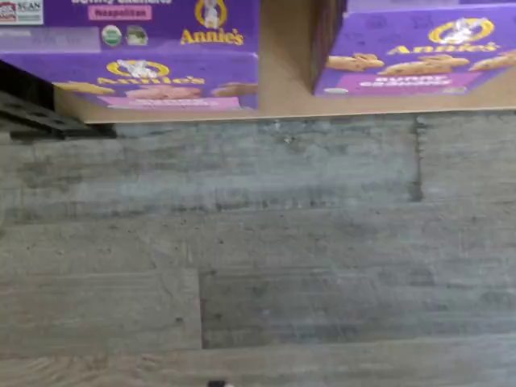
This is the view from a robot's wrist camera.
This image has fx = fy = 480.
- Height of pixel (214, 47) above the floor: 0.272 m.
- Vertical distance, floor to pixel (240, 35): 0.273 m.
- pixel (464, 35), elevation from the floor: 0.234 m.
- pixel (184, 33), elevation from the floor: 0.274 m.
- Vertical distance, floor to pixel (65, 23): 0.276 m.
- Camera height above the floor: 0.518 m.
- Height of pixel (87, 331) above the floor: 0.000 m.
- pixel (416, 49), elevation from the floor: 0.212 m.
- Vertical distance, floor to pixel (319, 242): 0.000 m.
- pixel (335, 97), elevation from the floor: 0.074 m.
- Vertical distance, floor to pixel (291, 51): 0.072 m.
